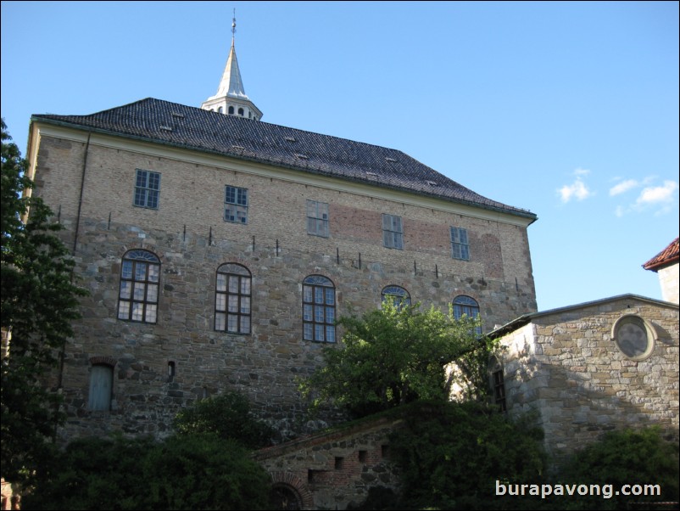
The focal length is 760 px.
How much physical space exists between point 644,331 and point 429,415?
21.6ft

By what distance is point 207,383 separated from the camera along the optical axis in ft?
78.9

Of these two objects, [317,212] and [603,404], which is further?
[317,212]

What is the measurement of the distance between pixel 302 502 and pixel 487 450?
15.5 feet

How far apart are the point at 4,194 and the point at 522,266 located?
20573mm

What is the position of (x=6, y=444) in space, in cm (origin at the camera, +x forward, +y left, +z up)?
(1752, 771, -436)

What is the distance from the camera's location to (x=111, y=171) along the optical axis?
25.7 meters

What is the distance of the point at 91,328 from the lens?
23188 mm

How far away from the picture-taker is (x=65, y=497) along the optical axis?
52.9 feet

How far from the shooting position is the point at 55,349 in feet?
72.5

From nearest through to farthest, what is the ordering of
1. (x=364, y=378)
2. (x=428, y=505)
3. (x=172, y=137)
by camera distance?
(x=428, y=505)
(x=364, y=378)
(x=172, y=137)

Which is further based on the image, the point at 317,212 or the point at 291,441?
the point at 317,212

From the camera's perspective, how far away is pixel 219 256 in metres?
26.1

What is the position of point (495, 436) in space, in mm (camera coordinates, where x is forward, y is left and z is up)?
(19344, -3972, -4621)

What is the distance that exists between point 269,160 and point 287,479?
1338 centimetres

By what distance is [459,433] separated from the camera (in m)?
19.5

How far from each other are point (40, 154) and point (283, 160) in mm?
8631

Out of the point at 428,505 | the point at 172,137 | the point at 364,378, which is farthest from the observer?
the point at 172,137

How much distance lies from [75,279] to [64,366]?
2.73 metres

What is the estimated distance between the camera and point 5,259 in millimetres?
19062

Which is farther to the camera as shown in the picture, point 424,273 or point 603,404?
point 424,273

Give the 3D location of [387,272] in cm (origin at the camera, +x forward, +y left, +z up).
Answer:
(2888, -179, -63)

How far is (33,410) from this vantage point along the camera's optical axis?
17469mm
